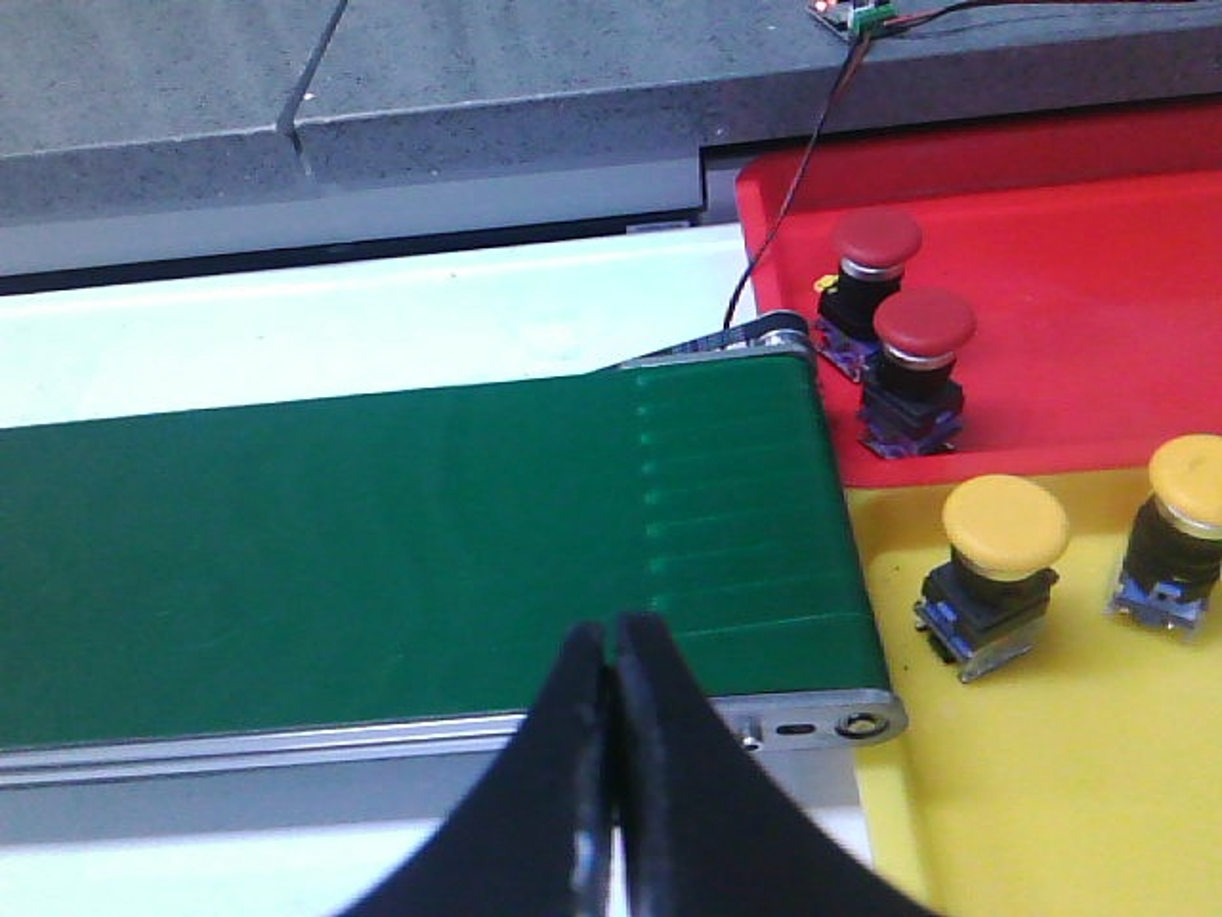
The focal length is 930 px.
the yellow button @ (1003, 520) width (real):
3.6 cm
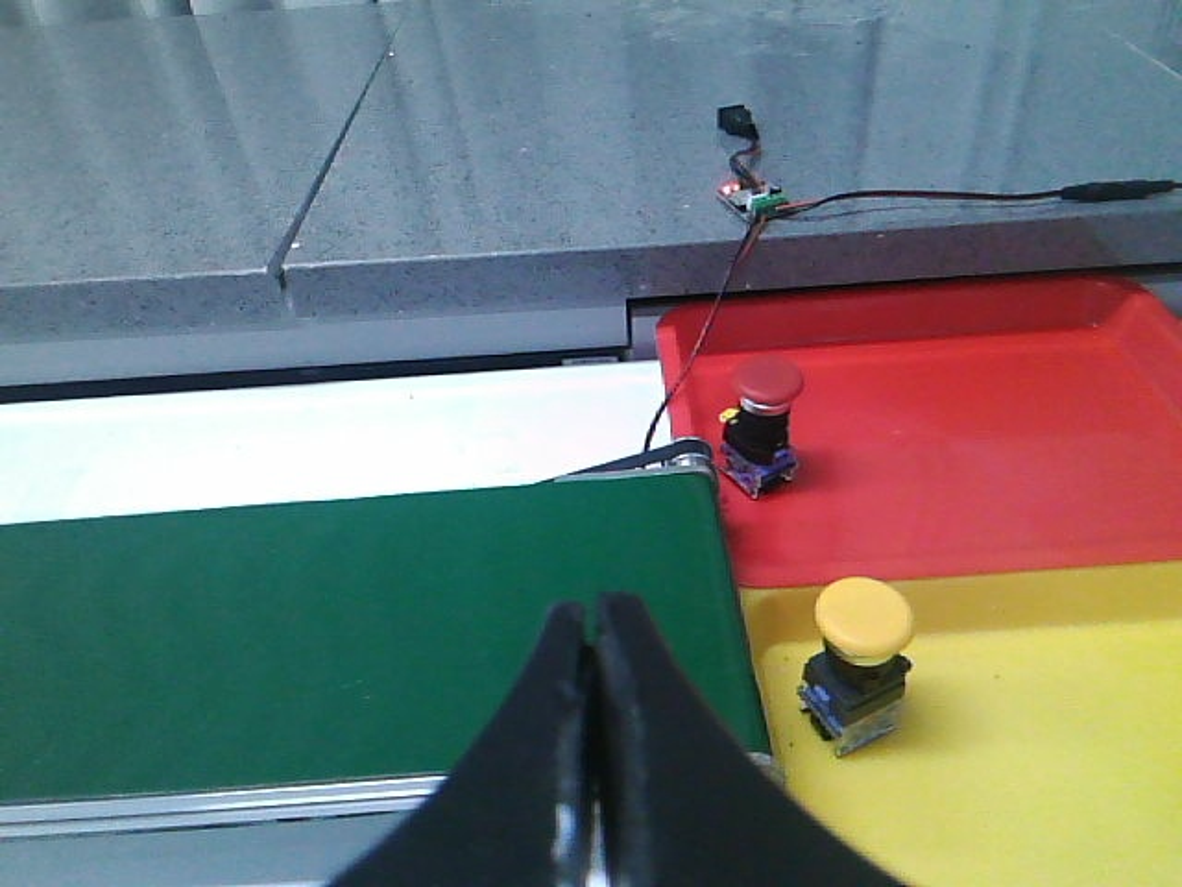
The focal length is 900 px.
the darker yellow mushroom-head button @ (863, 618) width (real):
3.6 cm
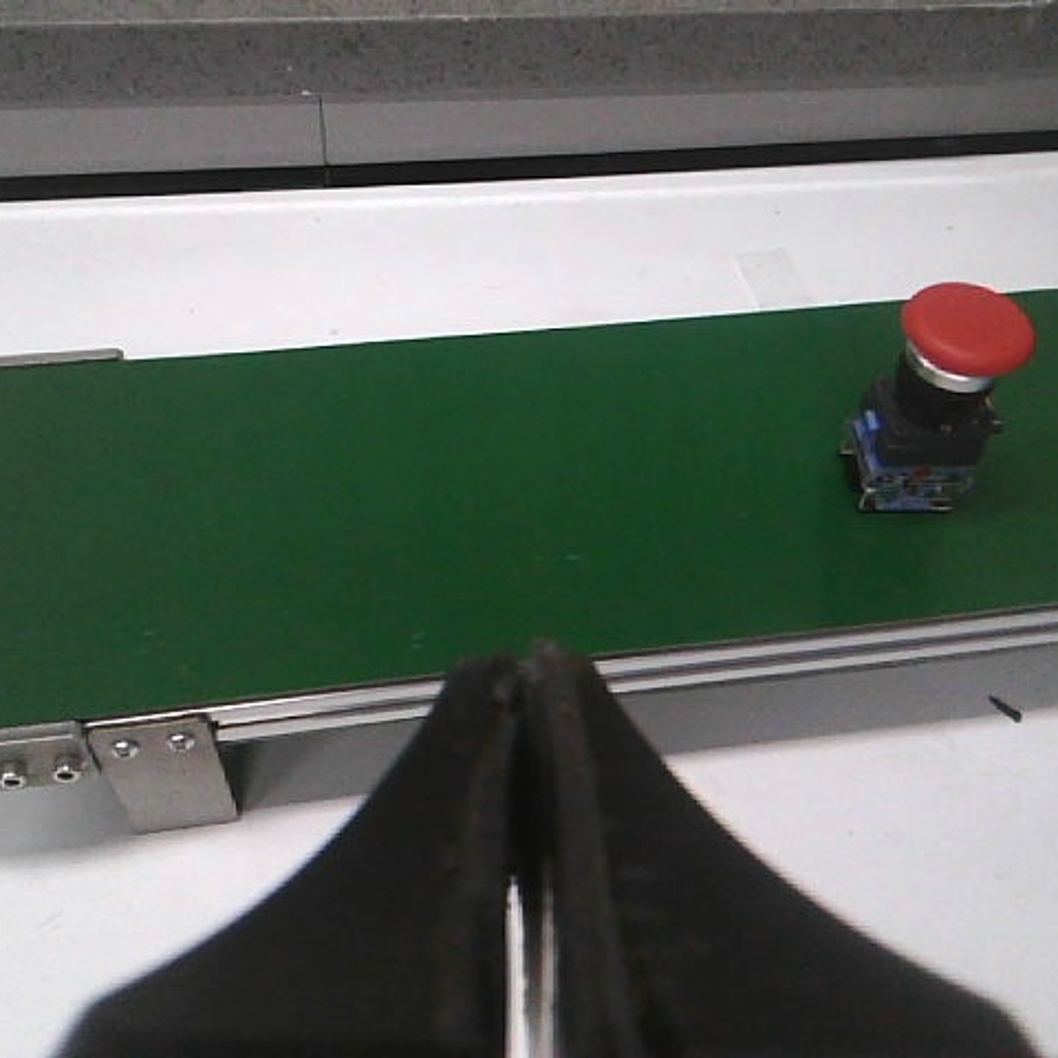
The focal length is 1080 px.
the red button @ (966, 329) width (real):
3.8 cm
